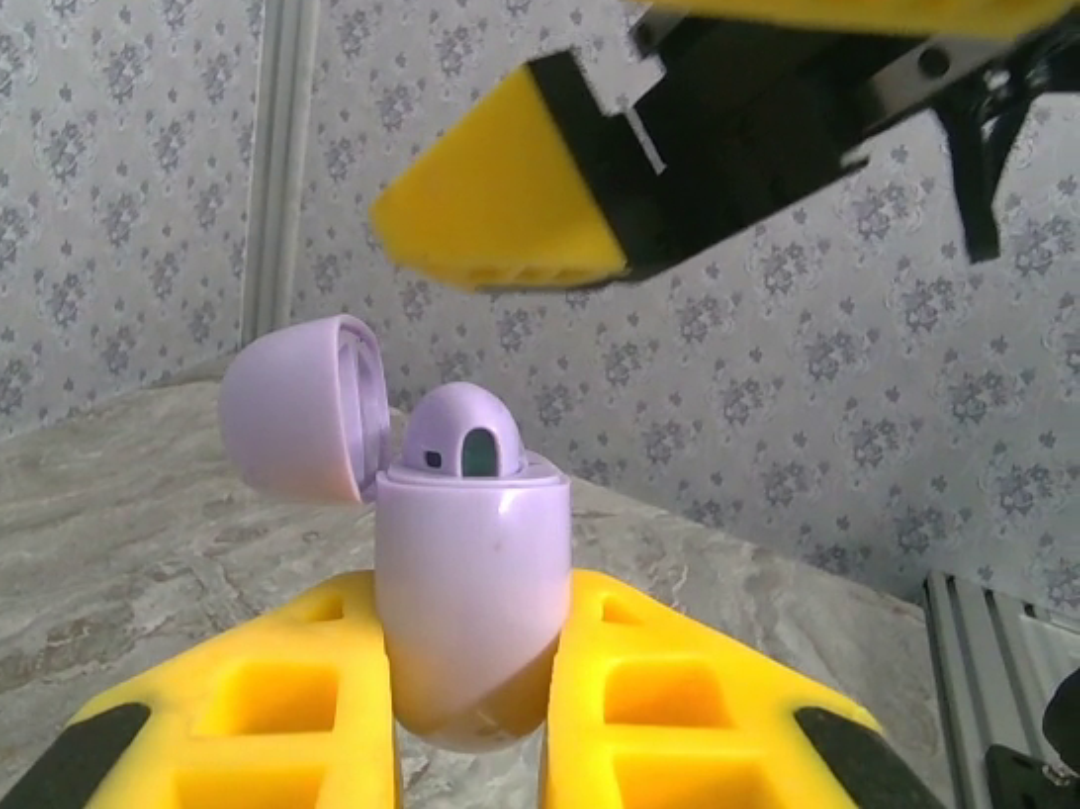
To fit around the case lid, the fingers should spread 1.9 cm.
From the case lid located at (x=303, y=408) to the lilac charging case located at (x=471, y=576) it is 2.3 cm.
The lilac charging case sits 7.1 cm from the camera.
